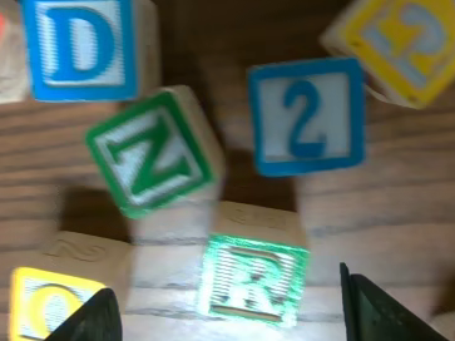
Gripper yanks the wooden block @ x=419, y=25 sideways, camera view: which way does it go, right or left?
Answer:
Left.
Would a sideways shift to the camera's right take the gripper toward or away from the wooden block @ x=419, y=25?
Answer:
Toward.
